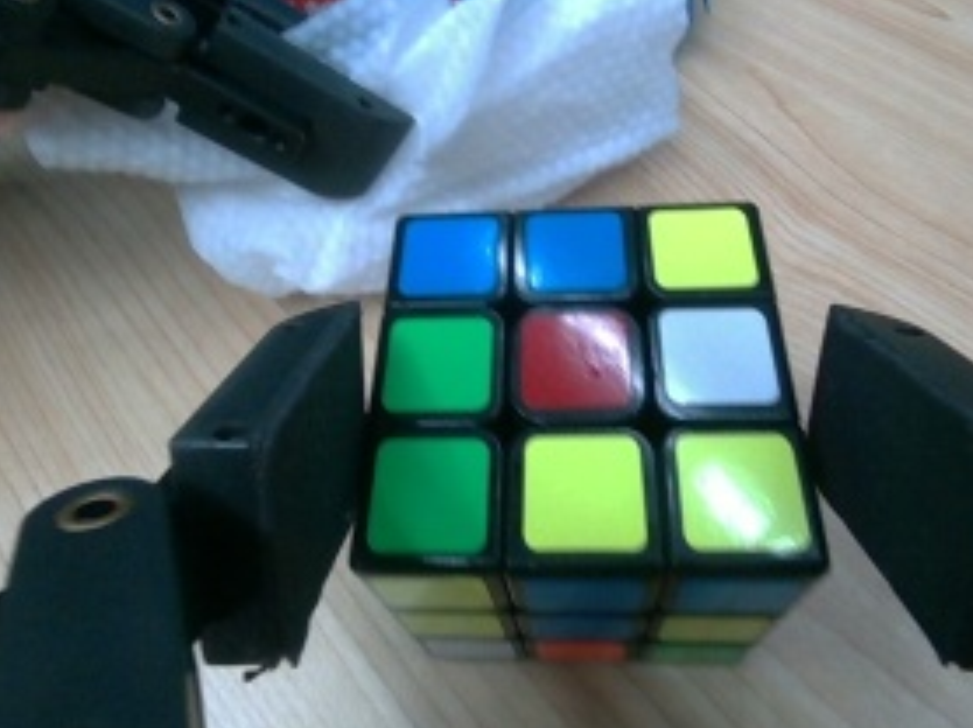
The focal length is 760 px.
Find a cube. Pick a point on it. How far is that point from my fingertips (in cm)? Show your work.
Where the fingertips would meet: at (573, 369), depth ≈ 11.2 cm
Cube: at (586, 386), depth ≈ 8.6 cm
Ahead = object depth - fingertip depth = 8.6 - 11.2 = -2.6 cm
Right of the fingertips ≈ -0.1 cm
Down from the fingertips ≈ 0.1 cm
Straight-line distance = √(ahead² + right² + down²) = √((-2.6)² + (-0.1)² + 0.1²) = 2.6 cm
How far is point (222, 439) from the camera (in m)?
0.07
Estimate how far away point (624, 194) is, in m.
0.19
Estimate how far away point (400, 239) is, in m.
0.10
